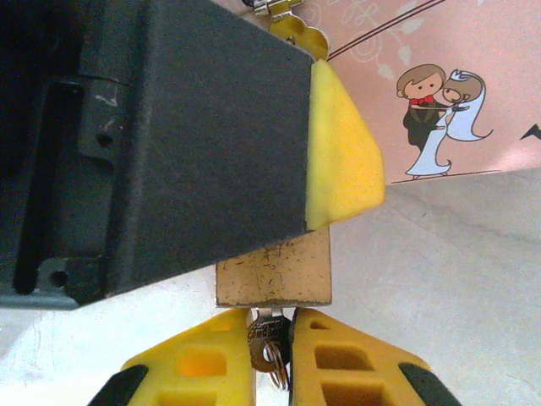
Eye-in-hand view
Q: Guess how far the pink tin @ x=439, y=51 is from the lens.
A: 96 mm
B: 56 mm
A: A
Q: Is the brass padlock @ x=272, y=271 more than 170 mm from where the picture was taken?
A: No
B: Yes
A: A
Q: How far back from the lens is the silvery key @ x=265, y=340?
A: 84 mm
B: 166 mm
A: A
Q: Which is closer to the camera if you compare the surface at x=423, y=318 and the surface at x=341, y=240?
A: the surface at x=423, y=318
B: the surface at x=341, y=240
A: A
